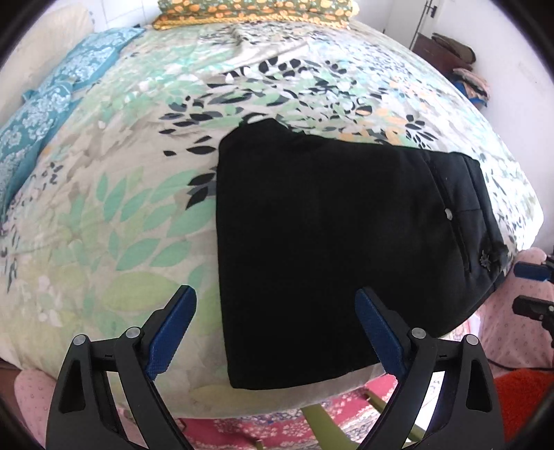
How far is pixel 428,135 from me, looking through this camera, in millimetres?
305 mm.
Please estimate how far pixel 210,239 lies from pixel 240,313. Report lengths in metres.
0.084 m.
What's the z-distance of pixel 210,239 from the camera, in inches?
7.7 in.
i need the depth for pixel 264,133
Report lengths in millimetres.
213 mm.
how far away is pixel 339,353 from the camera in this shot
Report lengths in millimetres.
121 mm.
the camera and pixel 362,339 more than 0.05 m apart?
Yes.
